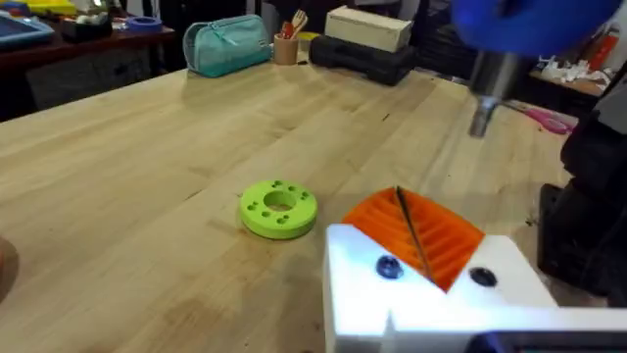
the depth at the bright green disc located at [277, 208]?
By my estimate, the bright green disc located at [277, 208] is 42.4 cm from the camera.

Calculate the distance from the spot at [122, 269] to the bright green disc located at [277, 208].
The direct distance between the spot at [122, 269] and the bright green disc located at [277, 208] works out to 17.1 cm.

Which is further off, the spot at [109, 102] or the spot at [157, 200]?
In this photo, of the spot at [109, 102] and the spot at [157, 200], the more distant one is the spot at [109, 102].

Give the depth of the spot at [266, 206] relative to the camera.
From the lens, the spot at [266, 206] is about 41.8 cm away.

Work out how far the spot at [285, 113] is from the camera's viewpoint.
The distance between the lens and the spot at [285, 113] is 64.2 cm.

Check whether the distance from the camera to the spot at [305, 77] exceeds 60 cm.
Yes.

Work out how far the spot at [291, 247] is from the camera's viewpoint.
Looking through the camera, the spot at [291, 247] is about 38.0 cm away.

How far apart, point to point, are the spot at [266, 206] and the spot at [157, 200]?
In the real scene, the spot at [266, 206] and the spot at [157, 200] are separated by 12.6 cm, point to point.

